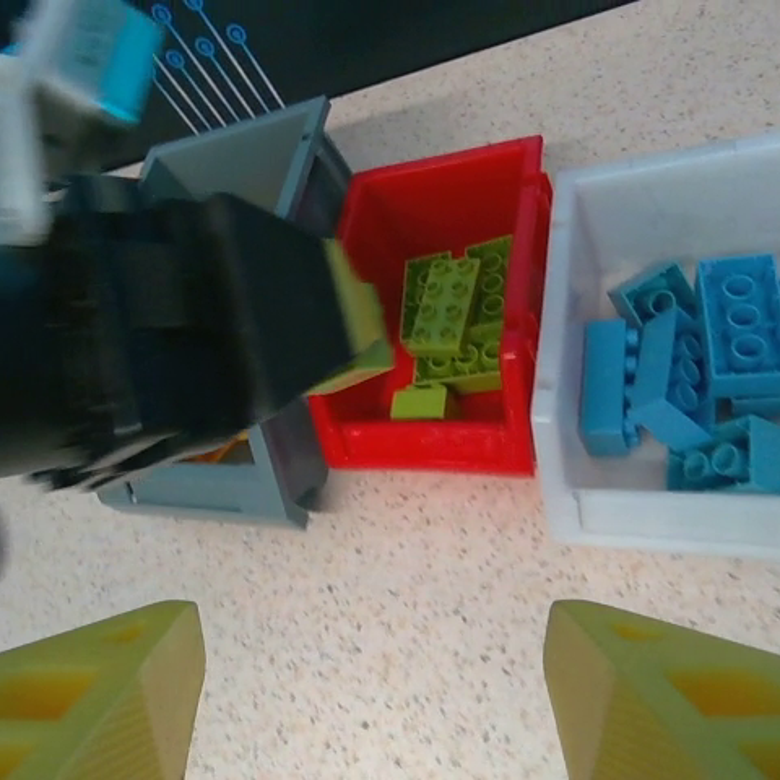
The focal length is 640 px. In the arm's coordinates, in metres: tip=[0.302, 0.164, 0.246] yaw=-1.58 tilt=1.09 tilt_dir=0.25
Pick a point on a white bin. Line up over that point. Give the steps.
White bin: pixel (686, 527)
Spot straight below the gripper: (613, 740)
Error right in the picture ≈ 0.049 m
Error up in the picture ≈ 0.073 m
Picture right, in the arm's axes = (cos(yaw), sin(yaw)) = (cos(-1.58), sin(-1.58)) = (-0.009, -1.000)
Picture up, in the arm's axes = (-sin(yaw), cos(yaw)) = (1.000, -0.009)
Move = error right × picture right + error up × picture up = 0.049 × (-0.009, -1.000) + 0.073 × (1.000, -0.009) = (0.073, -0.050) m
Goal = tip + move = (0.302, 0.164) + (0.073, -0.050) = (0.375, 0.114) m
Length of the move = √(0.073² + (-0.050)²) = 0.088 m
Lined up before moving (within 0.02 m)? 0.088 ≥ 0.02, so no
